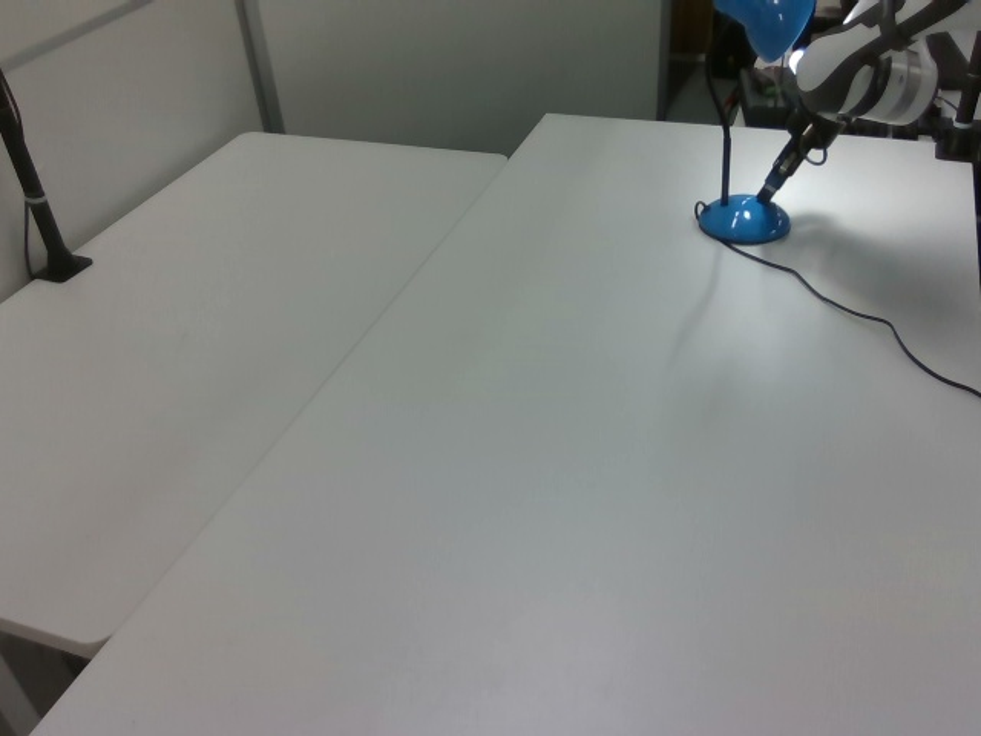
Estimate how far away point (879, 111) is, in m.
1.177
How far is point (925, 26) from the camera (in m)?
1.038
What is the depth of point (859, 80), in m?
1.133
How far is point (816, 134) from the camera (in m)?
1.328
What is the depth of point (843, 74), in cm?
112.6
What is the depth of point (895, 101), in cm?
116.7
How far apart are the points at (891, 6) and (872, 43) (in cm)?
4.2
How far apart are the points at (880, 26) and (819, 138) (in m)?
0.265
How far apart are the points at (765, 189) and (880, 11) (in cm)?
38.7
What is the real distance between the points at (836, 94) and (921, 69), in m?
0.119
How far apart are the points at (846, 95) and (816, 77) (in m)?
0.044
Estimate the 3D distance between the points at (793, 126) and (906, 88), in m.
0.203
